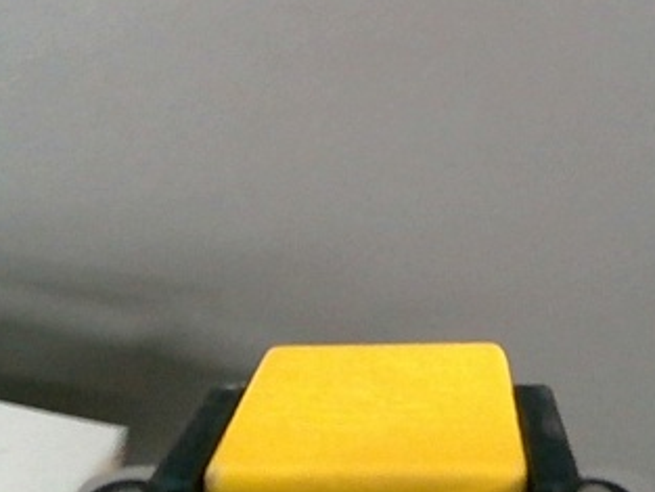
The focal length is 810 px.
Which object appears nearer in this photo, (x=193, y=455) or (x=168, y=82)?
(x=193, y=455)

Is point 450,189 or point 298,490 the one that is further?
point 450,189

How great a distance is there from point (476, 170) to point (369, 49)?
9.4cm

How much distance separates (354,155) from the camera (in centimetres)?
47.7

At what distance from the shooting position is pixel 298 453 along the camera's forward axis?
0.13 metres

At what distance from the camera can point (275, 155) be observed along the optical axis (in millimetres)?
484

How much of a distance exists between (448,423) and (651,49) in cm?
36.6

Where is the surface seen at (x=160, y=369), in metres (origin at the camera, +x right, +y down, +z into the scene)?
(-0.105, 0.077, 0.541)

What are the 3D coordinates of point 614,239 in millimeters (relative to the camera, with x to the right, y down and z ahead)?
(170, -3, 469)

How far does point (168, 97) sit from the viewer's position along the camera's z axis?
0.48 metres

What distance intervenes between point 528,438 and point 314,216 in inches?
14.22

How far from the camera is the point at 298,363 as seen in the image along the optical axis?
0.511 ft

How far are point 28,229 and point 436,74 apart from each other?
270 mm

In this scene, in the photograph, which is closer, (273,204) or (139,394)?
(273,204)

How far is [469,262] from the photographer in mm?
487

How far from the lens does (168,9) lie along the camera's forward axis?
1.529 feet

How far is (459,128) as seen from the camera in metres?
0.46

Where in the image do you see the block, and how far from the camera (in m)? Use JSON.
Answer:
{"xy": [363, 474], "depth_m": 0.123}
